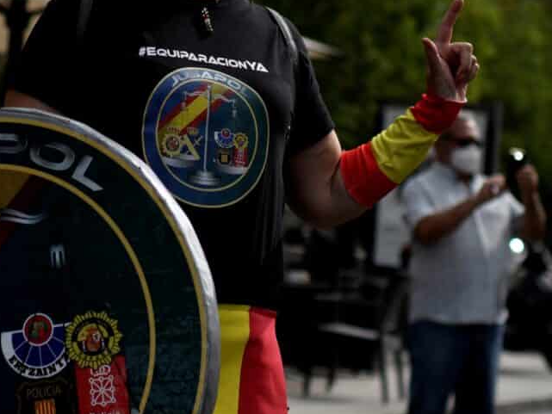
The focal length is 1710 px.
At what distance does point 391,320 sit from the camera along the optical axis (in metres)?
13.8

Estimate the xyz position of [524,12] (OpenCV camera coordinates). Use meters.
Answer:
(4.47, -3.54, 31.48)

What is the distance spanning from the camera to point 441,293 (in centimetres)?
840

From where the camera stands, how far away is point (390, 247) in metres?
14.3

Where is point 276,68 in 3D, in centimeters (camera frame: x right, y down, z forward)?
(0, -26, 316)

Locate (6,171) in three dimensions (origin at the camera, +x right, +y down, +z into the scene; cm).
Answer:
(-44, -6, 276)

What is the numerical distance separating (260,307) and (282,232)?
175mm

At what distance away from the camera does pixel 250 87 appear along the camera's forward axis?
121 inches

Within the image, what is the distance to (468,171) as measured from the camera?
27.9ft

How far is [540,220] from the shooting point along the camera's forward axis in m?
8.66

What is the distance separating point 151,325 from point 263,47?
69 cm

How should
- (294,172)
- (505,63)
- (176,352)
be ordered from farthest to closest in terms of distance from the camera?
(505,63) → (294,172) → (176,352)

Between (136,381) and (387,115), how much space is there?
11.3 meters

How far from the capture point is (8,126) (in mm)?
2744

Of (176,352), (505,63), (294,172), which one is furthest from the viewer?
(505,63)

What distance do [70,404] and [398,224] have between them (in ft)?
38.4

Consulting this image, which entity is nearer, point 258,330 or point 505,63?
point 258,330

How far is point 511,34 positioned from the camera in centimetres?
2942

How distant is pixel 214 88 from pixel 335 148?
1.37 ft

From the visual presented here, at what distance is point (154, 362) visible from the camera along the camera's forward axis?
2695mm

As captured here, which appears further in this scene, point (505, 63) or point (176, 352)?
point (505, 63)

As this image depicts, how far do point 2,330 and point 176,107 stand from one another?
20.2 inches
